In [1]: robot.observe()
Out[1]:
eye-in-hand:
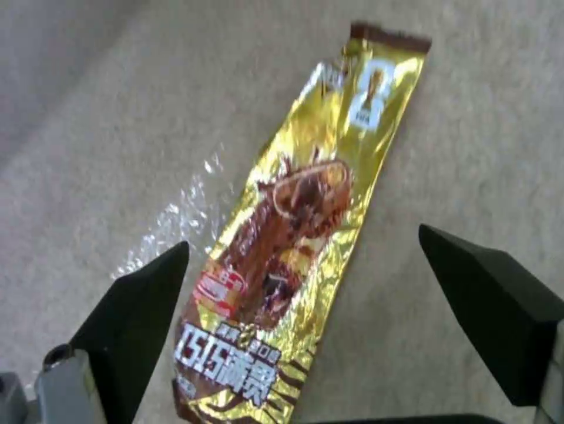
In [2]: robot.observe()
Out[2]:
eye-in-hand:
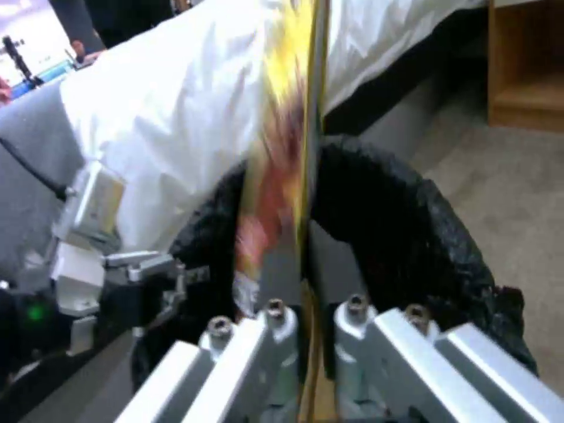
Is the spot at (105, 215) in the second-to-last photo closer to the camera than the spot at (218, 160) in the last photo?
Yes.
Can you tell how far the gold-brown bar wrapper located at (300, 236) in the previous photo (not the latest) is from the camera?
154 mm.
